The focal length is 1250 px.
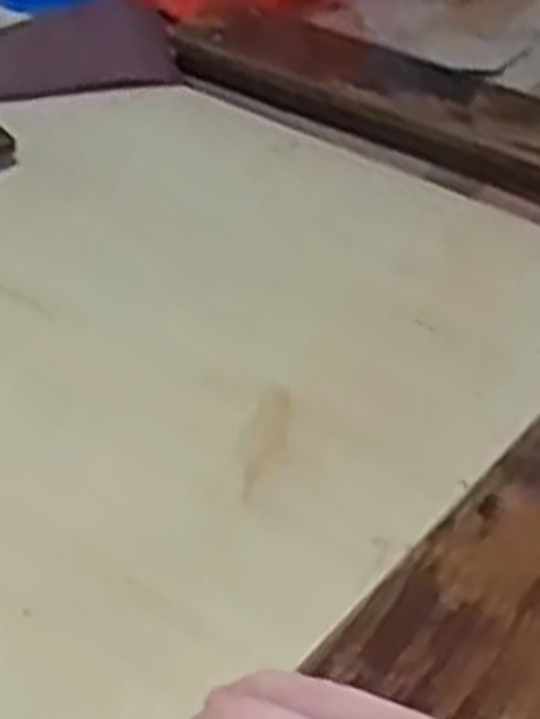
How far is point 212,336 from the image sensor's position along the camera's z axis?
0.744 meters

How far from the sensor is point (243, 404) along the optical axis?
722 mm

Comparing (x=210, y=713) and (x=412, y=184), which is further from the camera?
(x=412, y=184)

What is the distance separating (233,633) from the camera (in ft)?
2.027

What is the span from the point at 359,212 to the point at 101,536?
1.092 feet

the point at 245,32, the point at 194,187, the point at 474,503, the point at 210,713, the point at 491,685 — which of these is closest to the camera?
the point at 210,713

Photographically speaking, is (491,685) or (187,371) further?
(187,371)

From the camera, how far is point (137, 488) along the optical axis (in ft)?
2.213

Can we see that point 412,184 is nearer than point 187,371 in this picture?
No

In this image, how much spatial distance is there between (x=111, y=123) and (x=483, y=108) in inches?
10.42

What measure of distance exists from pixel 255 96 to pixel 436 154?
15.4 cm

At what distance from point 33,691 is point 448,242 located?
446 millimetres

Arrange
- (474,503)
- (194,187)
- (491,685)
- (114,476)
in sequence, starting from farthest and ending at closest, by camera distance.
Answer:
(194,187) → (114,476) → (474,503) → (491,685)

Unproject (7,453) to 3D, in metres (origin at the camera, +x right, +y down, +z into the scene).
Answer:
(-0.144, 0.051, 0.680)

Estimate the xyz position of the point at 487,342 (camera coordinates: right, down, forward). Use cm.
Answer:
(13.8, -0.9, 80.6)

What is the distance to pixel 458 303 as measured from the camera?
82.8 cm

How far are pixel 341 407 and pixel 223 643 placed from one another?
0.183 meters

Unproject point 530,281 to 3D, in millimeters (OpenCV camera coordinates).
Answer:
(174, -50, 859)

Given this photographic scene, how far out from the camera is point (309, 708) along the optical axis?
30.8 centimetres

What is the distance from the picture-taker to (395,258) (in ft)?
2.794

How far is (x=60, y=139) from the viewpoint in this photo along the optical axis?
0.900 m

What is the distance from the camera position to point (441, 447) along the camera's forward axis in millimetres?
723

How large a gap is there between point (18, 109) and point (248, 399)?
1.073ft
